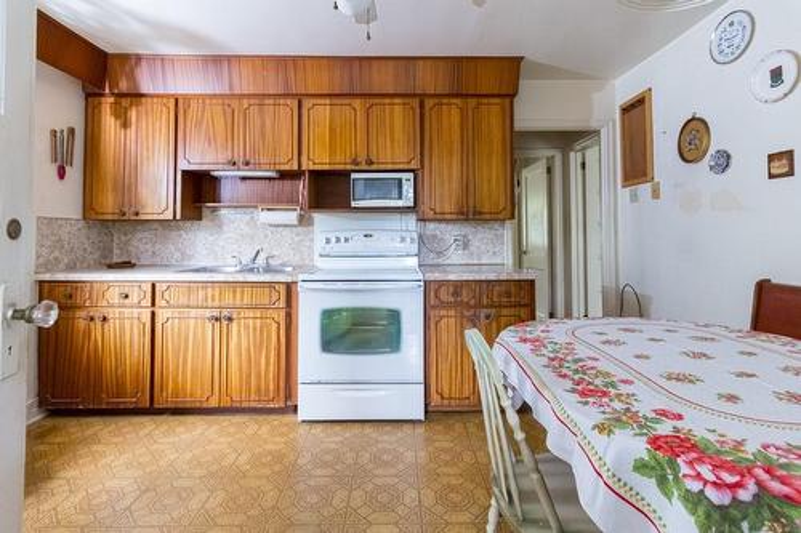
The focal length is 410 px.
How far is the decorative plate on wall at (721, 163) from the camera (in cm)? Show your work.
Edge pixels: (719, 149), (719, 174)
True size ≈ 13.7 cm
Apparent size = 174 − 149 = 25 px
Depth = focal length × true size ÷ apparent size = 410 × 13.7 ÷ 25 = 224.7 cm
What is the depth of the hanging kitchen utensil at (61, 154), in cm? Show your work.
Edge pixels: (61, 129), (61, 180)
True size ≈ 32.7 cm
Apparent size = 180 − 129 = 51 px
Depth = focal length × true size ÷ apparent size = 410 × 32.7 ÷ 51 = 262.9 cm
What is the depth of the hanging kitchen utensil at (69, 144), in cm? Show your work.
Edge pixels: (71, 126), (69, 167)
True size ≈ 26.5 cm
Apparent size = √((71 − 69)² + (167 − 126)²) = 41 px
Depth = focal length × true size ÷ apparent size = 410 × 26.5 ÷ 41 = 265.0 cm
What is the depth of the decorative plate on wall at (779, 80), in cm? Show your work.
Edge pixels: (776, 50), (776, 102)
True size ≈ 23.9 cm
Apparent size = 102 − 50 = 52 px
Depth = focal length × true size ÷ apparent size = 410 × 23.9 ÷ 52 = 188.4 cm
